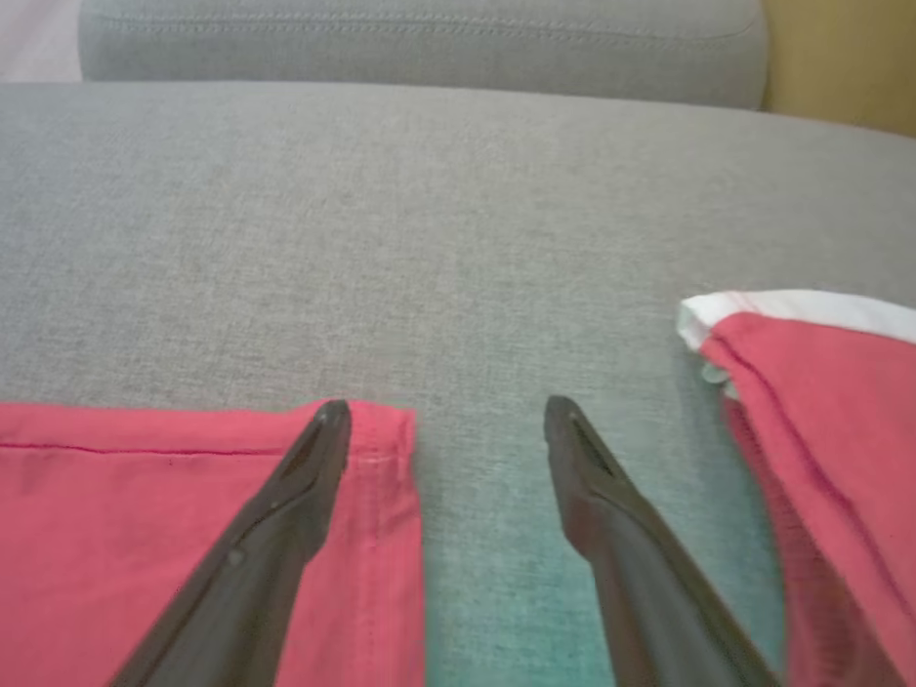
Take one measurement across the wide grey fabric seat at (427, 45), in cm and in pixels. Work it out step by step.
Physical span: about 51.1 cm
Opposite edges: (80, 45), (766, 45)
Apparent span = 766 - 80 = 686 px
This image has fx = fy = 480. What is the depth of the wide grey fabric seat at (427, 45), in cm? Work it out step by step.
Distance = focal length * physical span / apparent span = 480 * 51.1 / 686 = 35.8 cm
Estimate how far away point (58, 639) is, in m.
0.117
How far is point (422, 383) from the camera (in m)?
0.151
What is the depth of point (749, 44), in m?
0.342
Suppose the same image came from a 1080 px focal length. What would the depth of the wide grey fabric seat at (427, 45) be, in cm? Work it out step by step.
Distance = focal length * physical span / apparent span = 1080 * 51.1 / 686 = 80.4 cm
